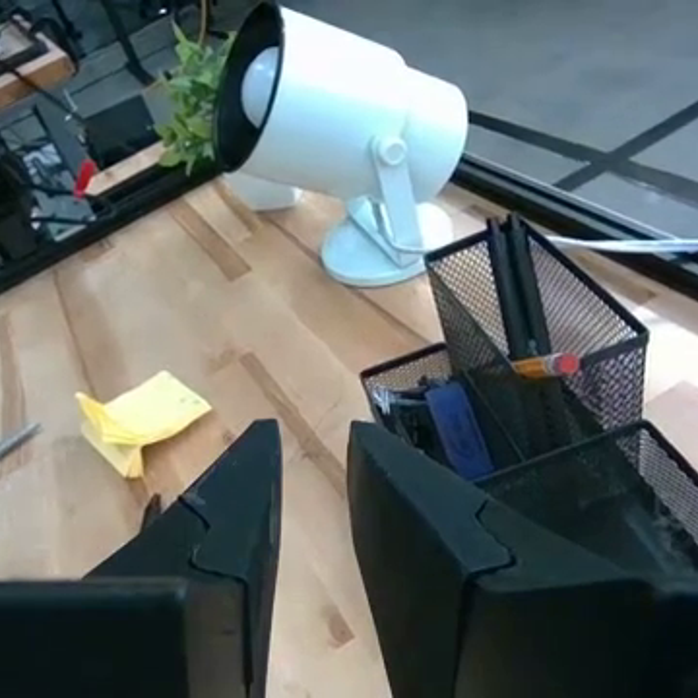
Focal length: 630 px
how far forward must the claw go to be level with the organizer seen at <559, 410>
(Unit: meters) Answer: 0.143m.
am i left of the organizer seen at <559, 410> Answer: Yes.
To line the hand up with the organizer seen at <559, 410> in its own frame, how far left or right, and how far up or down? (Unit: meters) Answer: Right: 0.113m, down: 0.064m.
